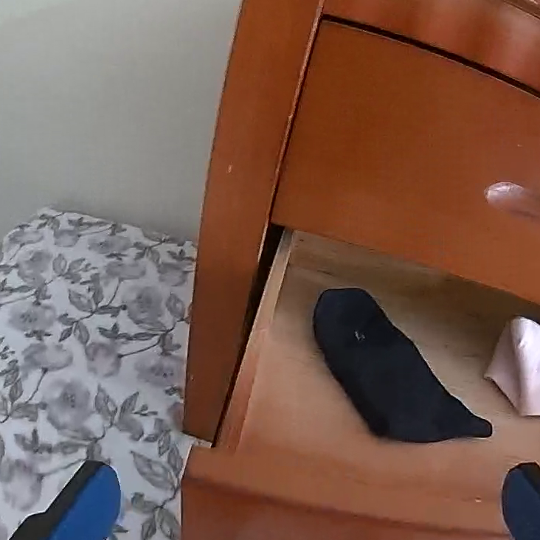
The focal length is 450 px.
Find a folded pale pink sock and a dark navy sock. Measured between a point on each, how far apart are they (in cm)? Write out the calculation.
Folded pale pink sock: at (535, 375), depth ≈ 36.8 cm
Dark navy sock: at (395, 371), depth ≈ 35.6 cm
Gap in the image plane ≈ 13.3 cm
Depth gap = 36.8 − 35.6 = 1.2 cm
Distance = √(gap in the image plane² + depth gap²) = √(13.3² + 1.2²) = 13.4 cm
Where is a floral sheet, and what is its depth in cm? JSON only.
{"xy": [0, 389], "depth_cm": 44.2}
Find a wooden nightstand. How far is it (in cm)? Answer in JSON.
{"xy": [457, 73], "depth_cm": 22.9}
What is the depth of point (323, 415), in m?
0.326
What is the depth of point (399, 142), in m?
0.265
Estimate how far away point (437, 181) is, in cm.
27.9
